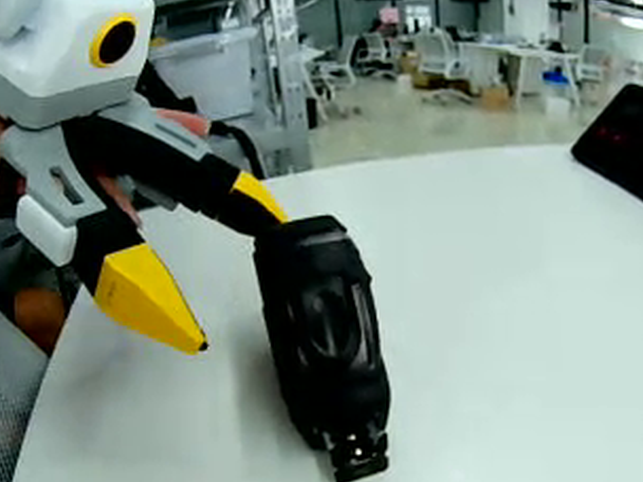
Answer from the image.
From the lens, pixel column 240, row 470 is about 18.4 cm away.
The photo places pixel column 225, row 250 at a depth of 39.5 cm.
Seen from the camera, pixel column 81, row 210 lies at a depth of 15.2 cm.
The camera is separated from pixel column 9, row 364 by 25.4 cm.
